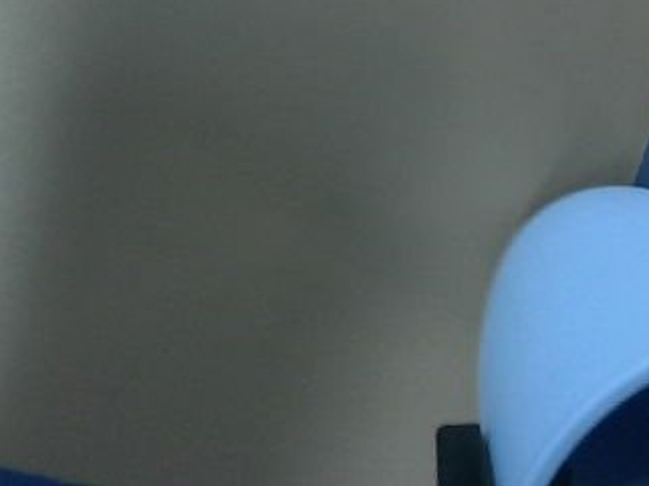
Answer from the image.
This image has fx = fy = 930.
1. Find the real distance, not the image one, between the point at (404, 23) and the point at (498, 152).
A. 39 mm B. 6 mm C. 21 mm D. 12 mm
A
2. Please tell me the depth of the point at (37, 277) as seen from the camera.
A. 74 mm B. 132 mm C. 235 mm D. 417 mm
C
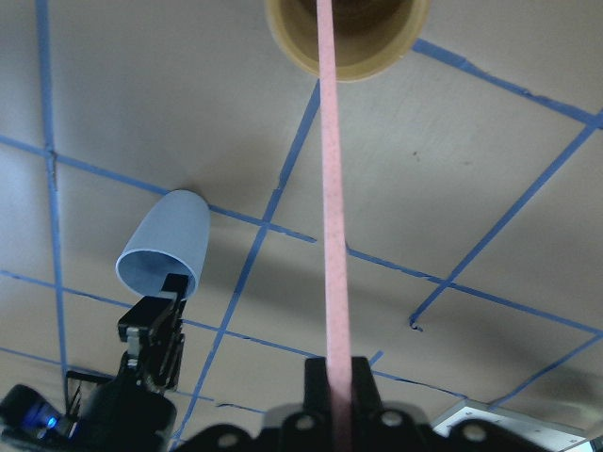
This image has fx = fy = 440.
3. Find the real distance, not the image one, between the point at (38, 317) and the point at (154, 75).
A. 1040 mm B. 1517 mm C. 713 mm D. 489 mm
D
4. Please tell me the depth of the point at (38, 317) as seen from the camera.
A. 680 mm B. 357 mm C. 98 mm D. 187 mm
A
